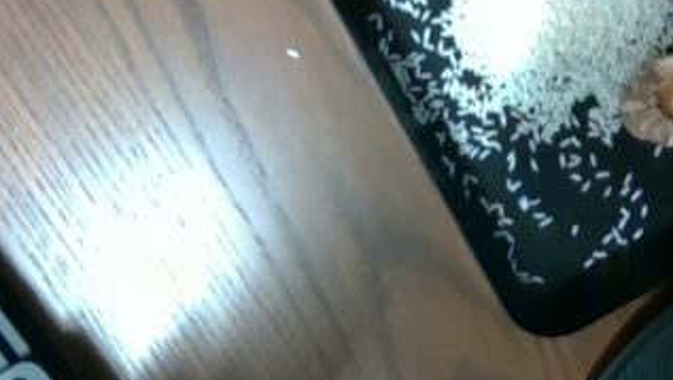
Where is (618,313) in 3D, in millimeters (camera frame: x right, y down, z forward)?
(149, 65, 348)

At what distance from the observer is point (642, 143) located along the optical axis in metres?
0.33

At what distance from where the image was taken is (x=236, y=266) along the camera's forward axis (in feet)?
1.16

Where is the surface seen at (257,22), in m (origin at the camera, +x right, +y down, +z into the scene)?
(-0.036, -0.078, 0.335)

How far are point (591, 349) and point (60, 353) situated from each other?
27.7 cm

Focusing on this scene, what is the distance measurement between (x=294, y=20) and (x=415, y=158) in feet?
0.28

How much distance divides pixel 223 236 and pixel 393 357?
10.7 centimetres

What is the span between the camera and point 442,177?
33.7 cm

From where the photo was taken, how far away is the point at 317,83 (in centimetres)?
33.8

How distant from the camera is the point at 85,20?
34.0 cm

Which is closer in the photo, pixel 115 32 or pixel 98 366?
pixel 115 32

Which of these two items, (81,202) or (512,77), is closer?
(512,77)

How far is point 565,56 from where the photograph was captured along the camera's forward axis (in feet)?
1.07

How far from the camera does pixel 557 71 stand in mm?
326

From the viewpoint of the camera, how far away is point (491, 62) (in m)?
0.33

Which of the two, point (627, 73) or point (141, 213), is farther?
point (141, 213)

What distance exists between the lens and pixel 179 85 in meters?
0.34

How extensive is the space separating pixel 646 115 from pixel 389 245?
0.14 m

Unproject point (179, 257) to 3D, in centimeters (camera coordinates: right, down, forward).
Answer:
(-7.8, 3.5, 35.5)

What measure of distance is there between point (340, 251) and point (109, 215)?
0.379 ft

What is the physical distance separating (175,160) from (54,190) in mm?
61
